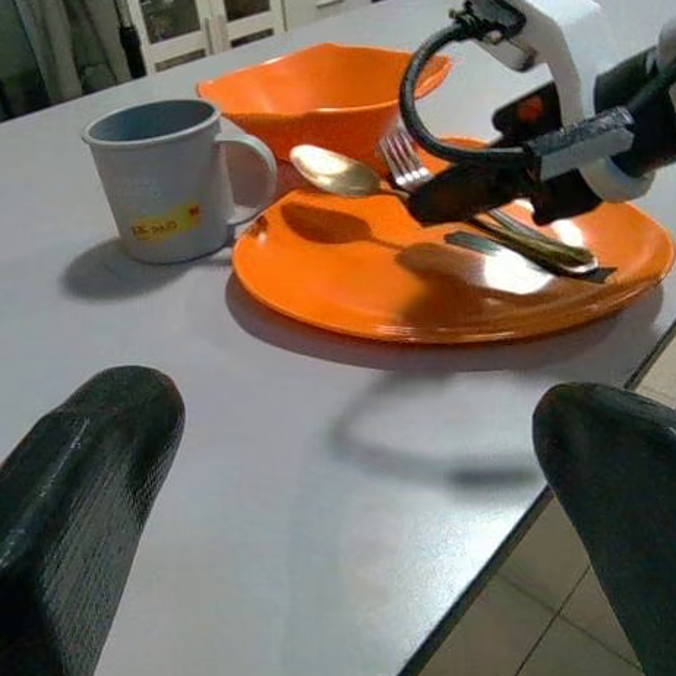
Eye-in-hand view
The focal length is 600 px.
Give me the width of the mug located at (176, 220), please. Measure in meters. 0.096 m
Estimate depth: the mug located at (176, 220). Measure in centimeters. 34.6 cm
